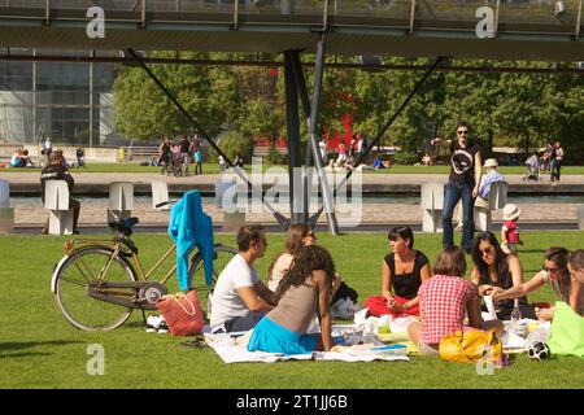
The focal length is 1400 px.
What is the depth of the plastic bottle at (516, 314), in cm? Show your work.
Edge pixels: (518, 298), (514, 332)
Actual size ~ 31.9 cm
Size in pixels = sqrt((518 - 514)**2 + (332 - 298)**2) = 34 px
Distance = focal length * actual size / size in pixels = 1400 * 31.9 / 34 = 1313.5 cm
